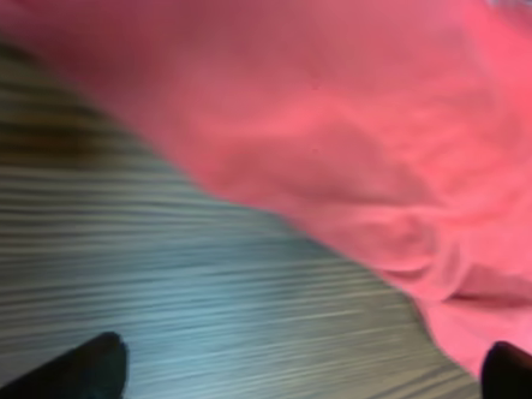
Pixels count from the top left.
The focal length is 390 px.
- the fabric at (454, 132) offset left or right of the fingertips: 6.6 centimetres right.
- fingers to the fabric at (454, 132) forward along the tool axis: 10.3 centimetres.
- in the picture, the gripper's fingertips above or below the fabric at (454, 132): Below.
